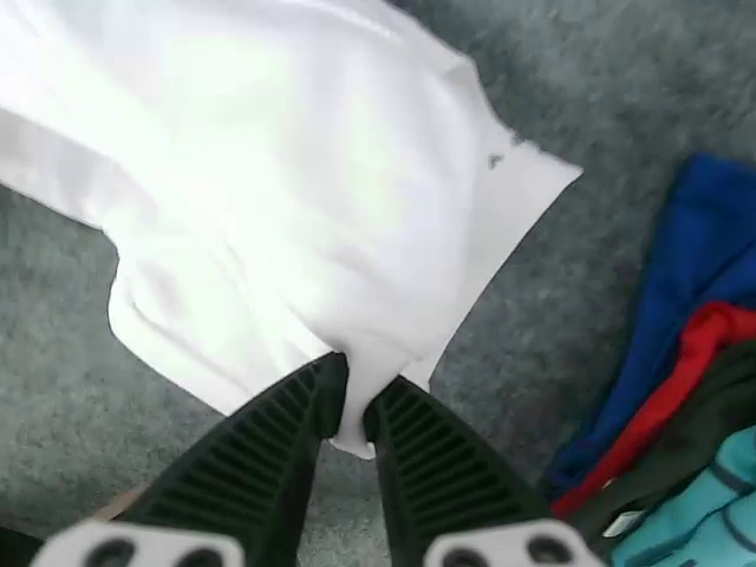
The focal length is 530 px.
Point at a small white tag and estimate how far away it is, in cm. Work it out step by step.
Position in the image: (626, 520)
Edges: (609, 537), (636, 510)
Apparent size = √((636 - 609)² + (537 - 510)²) = 38 px
True size ≈ 1.5 cm
Depth = focal length · true size / apparent size = 530 · 1.5 / 38 = 20.9 cm
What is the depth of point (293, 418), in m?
0.106
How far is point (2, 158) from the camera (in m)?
0.181
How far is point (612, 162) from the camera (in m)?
0.212
